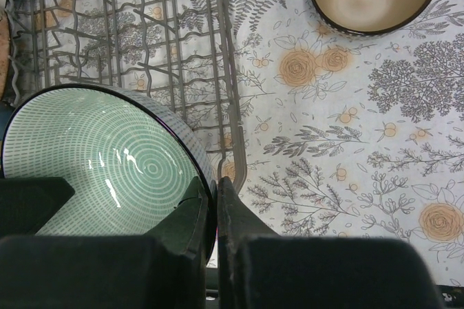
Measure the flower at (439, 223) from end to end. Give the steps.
Real size ≈ 3.9 cm
Endpoints: (436, 240), (445, 203)
Size in pixels = √((445 - 436)² + (240 - 203)²) = 38 px
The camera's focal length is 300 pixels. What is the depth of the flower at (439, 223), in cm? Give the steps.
Depth = focal length · real size / size in pixels = 300 · 3.9 / 38 = 30.8 cm
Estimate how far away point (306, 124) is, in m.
0.34
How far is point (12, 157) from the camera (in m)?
0.15
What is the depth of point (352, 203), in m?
0.32
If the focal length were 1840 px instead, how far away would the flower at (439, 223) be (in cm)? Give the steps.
Depth = focal length · real size / size in pixels = 1840 · 3.9 / 38 = 188.8 cm
